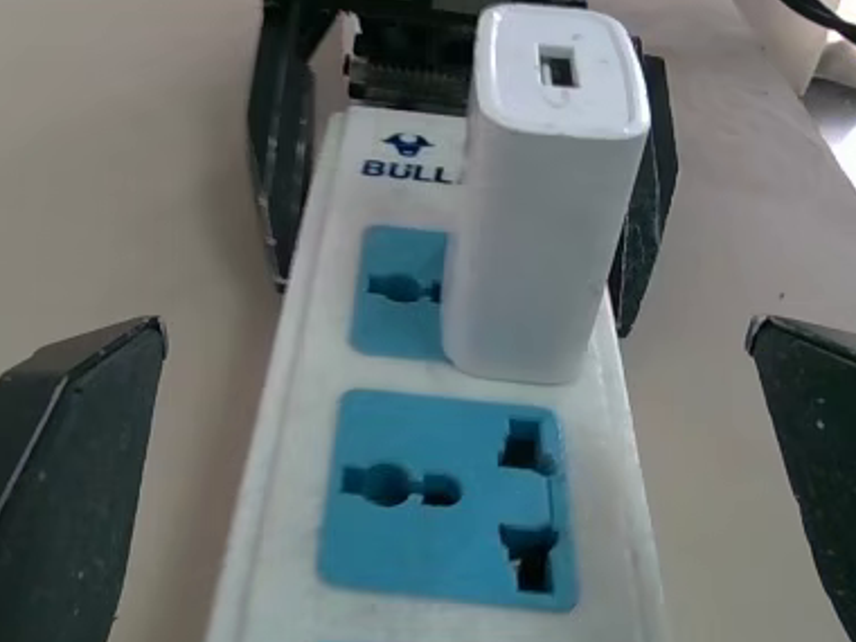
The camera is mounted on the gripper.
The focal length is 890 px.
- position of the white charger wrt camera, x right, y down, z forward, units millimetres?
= (25, -12, 125)
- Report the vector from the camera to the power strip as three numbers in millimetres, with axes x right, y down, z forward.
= (8, 29, 129)
